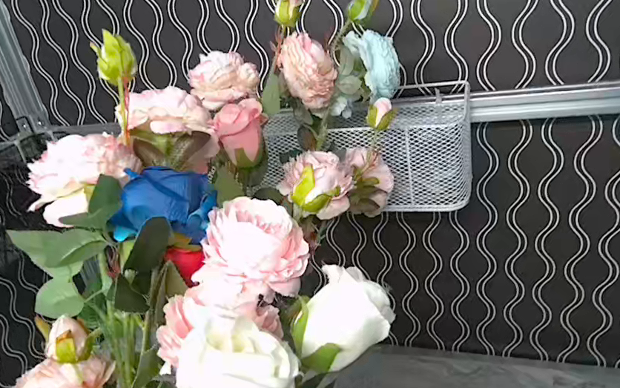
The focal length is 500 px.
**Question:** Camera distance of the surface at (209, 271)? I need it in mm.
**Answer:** 315 mm or so.

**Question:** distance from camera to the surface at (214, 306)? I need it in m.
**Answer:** Looks like 0.294 m.

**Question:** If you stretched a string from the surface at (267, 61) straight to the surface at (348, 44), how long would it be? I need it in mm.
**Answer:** Somewhere around 259 mm.

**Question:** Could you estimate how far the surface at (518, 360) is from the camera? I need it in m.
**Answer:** I'd say 0.787 m.

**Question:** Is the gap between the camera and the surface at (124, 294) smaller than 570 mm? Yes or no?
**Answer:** yes

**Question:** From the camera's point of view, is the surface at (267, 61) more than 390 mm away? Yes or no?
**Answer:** yes

